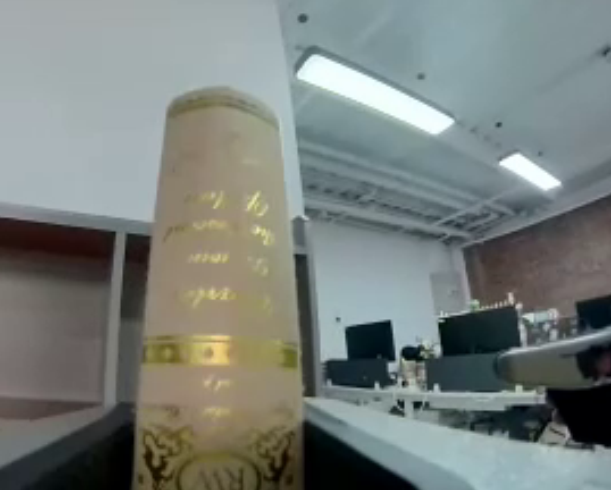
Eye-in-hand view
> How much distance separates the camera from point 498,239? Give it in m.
~5.106m
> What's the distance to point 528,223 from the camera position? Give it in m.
~4.771m
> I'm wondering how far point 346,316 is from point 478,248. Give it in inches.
~103.8in
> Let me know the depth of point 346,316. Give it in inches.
~160.5in
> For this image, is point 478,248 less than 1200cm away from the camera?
yes
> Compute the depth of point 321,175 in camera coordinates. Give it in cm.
~371.0cm
